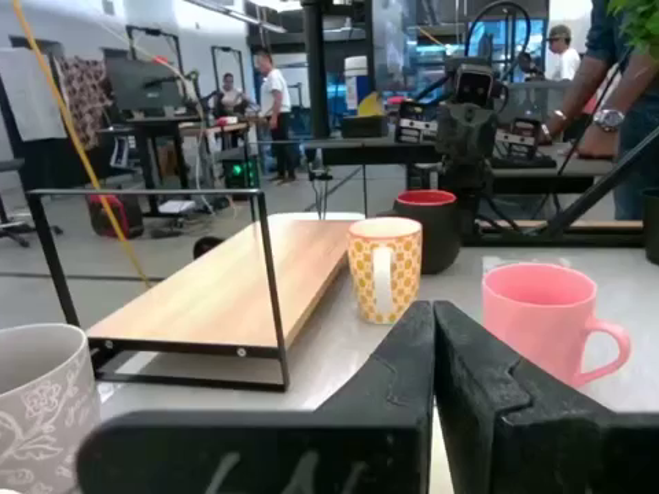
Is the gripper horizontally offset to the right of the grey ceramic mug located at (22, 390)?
yep

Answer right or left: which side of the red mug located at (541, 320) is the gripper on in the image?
left

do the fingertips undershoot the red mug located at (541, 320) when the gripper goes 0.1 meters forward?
yep

